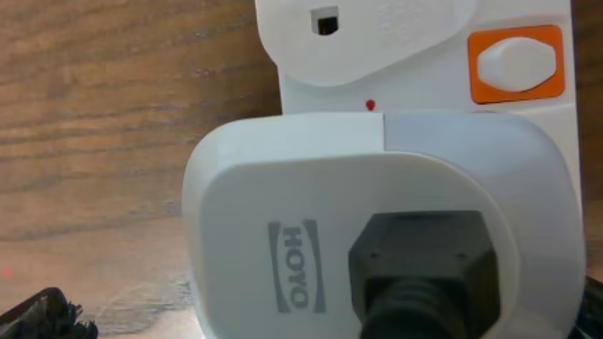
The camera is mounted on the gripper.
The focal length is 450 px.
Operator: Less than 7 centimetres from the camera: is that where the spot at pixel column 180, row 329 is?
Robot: No.
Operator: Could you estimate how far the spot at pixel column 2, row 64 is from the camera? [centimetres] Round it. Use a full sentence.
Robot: Measured from the camera, the spot at pixel column 2, row 64 is 15 centimetres away.
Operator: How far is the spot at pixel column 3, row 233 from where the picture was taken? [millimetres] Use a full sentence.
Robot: The camera sees the spot at pixel column 3, row 233 at a depth of 163 millimetres.
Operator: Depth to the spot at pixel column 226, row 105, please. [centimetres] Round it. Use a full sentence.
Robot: The camera sees the spot at pixel column 226, row 105 at a depth of 14 centimetres.
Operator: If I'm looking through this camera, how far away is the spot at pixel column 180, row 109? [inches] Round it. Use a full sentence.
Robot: The spot at pixel column 180, row 109 lies at roughly 6 inches from the camera.
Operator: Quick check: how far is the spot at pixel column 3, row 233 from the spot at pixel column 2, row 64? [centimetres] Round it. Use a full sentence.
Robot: Measured in 3D, the distance from the spot at pixel column 3, row 233 to the spot at pixel column 2, row 64 is 6 centimetres.
